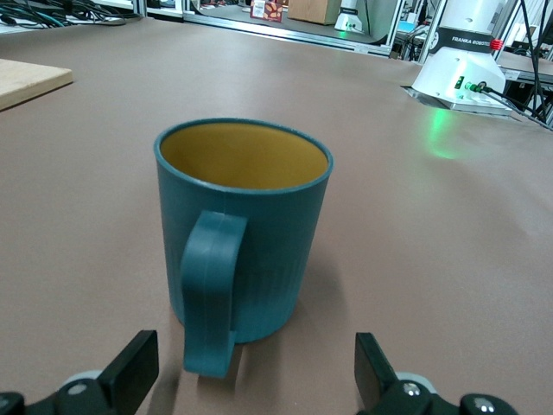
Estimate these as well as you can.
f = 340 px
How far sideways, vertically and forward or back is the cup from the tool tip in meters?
0.002 to the left; 0.056 up; 0.029 back
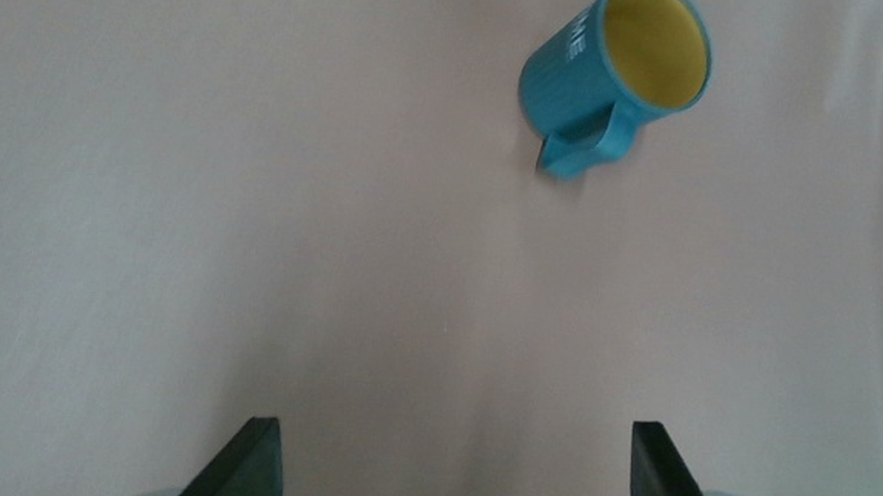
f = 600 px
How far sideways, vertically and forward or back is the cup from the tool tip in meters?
0.072 to the right; 0.115 up; 0.158 forward
